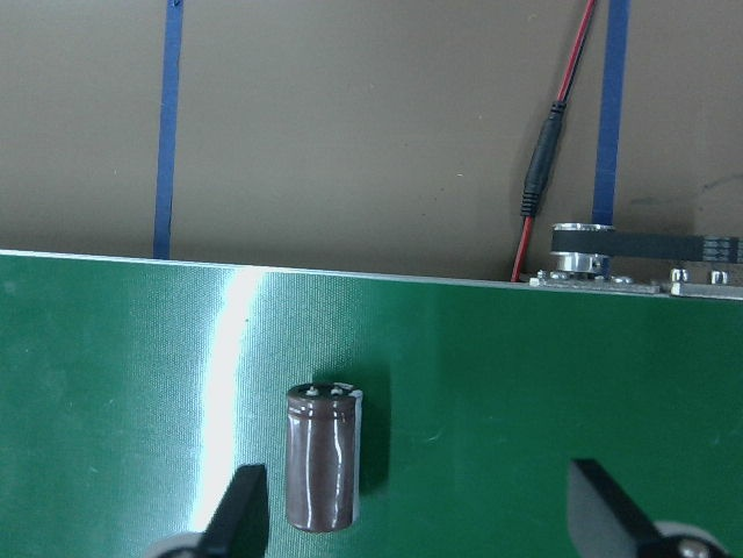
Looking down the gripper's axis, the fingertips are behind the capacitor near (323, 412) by 47 mm.
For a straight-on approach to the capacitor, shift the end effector 32 mm left and 4 mm up.
